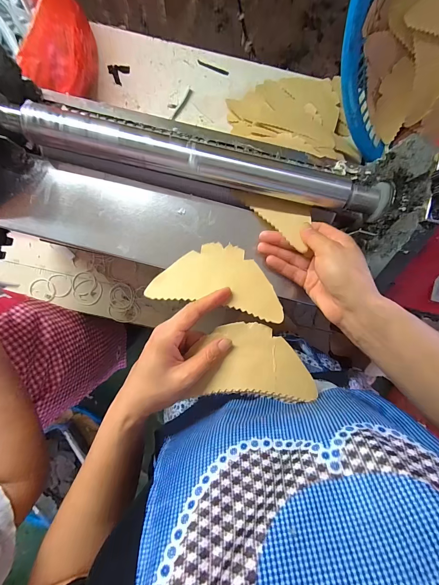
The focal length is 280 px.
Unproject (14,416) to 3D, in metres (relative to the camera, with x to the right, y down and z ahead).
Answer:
(-0.217, 0.132, 0.294)

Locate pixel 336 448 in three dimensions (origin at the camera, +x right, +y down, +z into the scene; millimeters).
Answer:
(82, 108, 192)

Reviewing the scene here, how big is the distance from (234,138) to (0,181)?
1.017ft

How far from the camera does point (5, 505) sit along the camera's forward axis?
10.28 inches

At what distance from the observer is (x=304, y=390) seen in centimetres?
30.0

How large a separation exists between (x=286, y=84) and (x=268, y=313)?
0.477 m

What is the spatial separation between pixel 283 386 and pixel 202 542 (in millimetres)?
159

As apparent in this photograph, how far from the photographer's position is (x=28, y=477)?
29.6 centimetres

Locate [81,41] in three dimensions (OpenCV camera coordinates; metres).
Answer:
(-0.234, -0.425, 0.470)

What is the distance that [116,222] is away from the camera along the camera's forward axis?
1.151 feet

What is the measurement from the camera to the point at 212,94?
52.1 centimetres

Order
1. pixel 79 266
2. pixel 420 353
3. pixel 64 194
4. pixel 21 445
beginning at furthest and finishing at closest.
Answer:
pixel 79 266, pixel 64 194, pixel 21 445, pixel 420 353

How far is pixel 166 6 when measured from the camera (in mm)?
631

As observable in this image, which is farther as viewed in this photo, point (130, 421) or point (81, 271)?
point (81, 271)

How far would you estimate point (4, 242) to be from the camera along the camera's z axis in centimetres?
38.0

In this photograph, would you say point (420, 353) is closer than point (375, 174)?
Yes

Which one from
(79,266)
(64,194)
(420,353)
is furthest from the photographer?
(79,266)

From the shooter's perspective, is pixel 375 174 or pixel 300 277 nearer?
pixel 300 277

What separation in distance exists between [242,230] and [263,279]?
3.33 inches

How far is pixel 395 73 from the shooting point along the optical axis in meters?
0.428

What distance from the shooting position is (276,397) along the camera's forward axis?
29.6cm

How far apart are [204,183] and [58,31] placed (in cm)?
32.3

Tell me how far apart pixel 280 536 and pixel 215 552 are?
0.135ft
